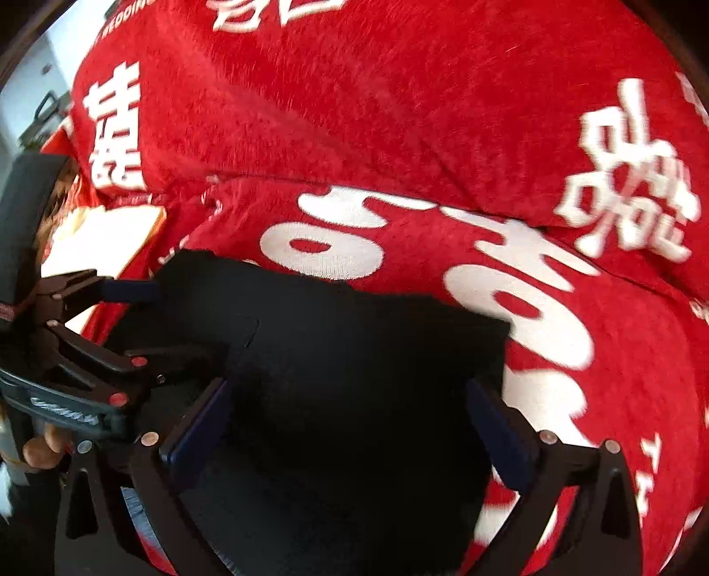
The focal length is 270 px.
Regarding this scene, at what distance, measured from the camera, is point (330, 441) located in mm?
106

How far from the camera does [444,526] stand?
8.0cm

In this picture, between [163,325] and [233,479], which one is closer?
[233,479]

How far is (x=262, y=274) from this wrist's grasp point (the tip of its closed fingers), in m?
0.084

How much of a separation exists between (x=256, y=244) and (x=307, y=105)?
152 millimetres

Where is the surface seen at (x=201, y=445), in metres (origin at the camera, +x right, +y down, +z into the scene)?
(-0.047, 0.046, 0.069)

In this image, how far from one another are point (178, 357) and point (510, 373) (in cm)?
19.0

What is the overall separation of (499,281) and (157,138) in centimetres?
52.3

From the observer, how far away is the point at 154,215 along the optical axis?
356 mm

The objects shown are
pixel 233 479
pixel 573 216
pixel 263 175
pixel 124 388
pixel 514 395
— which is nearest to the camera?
pixel 124 388

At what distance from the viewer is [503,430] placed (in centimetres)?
7.1

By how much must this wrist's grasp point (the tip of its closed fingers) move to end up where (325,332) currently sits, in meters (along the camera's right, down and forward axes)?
(-0.012, -0.021, 0.003)

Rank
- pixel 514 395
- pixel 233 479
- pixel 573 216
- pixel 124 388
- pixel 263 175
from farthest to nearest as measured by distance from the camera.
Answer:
pixel 263 175, pixel 573 216, pixel 514 395, pixel 233 479, pixel 124 388

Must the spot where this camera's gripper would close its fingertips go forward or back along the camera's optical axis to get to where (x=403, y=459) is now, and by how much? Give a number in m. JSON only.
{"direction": "back", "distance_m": 0.029}

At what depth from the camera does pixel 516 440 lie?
64 millimetres

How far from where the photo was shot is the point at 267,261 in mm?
250

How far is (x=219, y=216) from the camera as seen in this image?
322mm

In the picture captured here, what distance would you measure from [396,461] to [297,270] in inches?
6.97

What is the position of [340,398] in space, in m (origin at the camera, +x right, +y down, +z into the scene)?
(-0.004, 0.043, 0.115)

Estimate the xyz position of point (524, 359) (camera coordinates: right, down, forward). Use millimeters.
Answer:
(119, 40, 156)

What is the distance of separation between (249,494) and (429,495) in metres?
0.079

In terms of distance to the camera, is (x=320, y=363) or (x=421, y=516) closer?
(x=421, y=516)

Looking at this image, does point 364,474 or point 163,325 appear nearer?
point 364,474

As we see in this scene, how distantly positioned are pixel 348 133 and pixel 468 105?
0.111m

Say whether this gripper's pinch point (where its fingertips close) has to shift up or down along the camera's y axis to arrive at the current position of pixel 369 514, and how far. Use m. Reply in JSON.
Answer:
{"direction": "down", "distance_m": 0.052}

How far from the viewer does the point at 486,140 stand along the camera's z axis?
0.176 metres

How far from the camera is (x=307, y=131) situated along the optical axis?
0.234 meters
